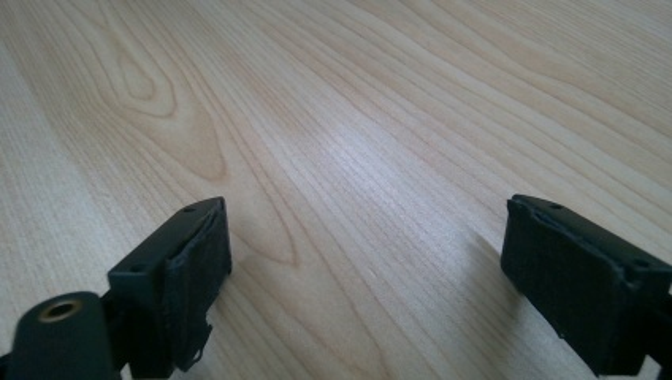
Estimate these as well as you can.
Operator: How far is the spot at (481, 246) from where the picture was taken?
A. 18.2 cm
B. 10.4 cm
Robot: B
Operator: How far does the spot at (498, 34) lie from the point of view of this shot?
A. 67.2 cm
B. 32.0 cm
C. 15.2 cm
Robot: C
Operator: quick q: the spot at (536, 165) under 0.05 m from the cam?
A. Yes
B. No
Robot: B
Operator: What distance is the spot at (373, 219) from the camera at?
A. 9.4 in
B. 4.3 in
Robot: B
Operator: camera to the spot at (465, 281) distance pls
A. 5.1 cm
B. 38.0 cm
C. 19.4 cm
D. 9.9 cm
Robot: D
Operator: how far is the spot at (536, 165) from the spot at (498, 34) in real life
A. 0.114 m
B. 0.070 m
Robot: B
